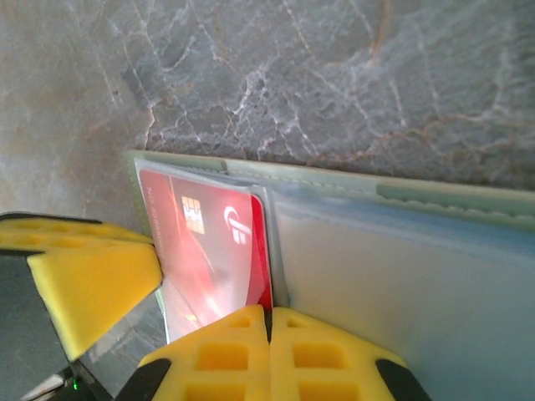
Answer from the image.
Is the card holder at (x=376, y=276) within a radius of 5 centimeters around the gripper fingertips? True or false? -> true
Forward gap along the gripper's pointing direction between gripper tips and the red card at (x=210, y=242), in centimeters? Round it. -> 2
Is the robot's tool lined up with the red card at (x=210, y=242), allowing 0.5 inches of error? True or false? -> false
